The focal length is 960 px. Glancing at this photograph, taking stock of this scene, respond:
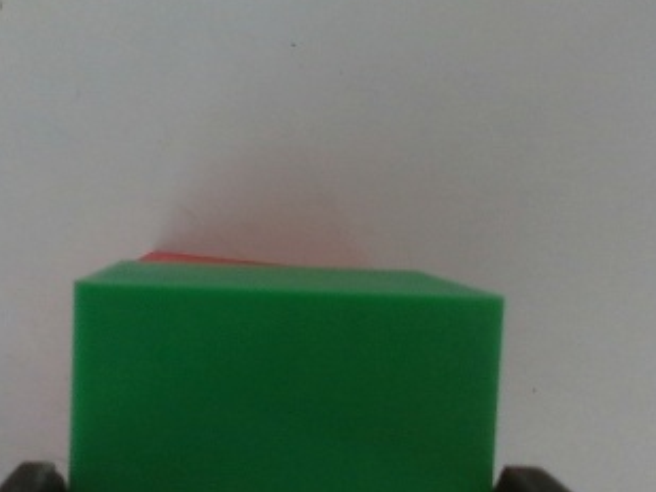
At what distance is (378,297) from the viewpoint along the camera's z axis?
118 millimetres

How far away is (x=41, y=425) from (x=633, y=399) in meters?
0.13

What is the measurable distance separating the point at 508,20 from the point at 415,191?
0.04m

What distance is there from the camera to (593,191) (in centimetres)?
21.5

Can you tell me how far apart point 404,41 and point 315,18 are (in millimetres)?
20

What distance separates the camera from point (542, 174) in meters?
0.21

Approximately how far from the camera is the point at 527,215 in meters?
0.21

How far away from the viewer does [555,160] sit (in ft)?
0.70

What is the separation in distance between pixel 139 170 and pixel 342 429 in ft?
0.34

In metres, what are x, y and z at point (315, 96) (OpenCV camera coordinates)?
(-0.003, -0.032, 0.208)

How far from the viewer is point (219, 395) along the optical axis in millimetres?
115

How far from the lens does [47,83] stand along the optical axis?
0.20m

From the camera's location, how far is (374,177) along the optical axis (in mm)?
210

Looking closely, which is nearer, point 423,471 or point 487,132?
point 423,471

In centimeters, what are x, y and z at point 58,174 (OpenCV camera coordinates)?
(-5.8, -1.5, 20.3)

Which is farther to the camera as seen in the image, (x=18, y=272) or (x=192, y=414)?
(x=18, y=272)

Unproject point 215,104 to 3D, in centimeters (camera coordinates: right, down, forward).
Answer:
(-2.4, -3.0, 20.5)

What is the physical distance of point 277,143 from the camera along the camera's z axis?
0.680 feet

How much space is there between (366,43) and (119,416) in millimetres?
119

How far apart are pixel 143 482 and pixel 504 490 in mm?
42

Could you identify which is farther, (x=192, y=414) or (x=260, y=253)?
(x=260, y=253)
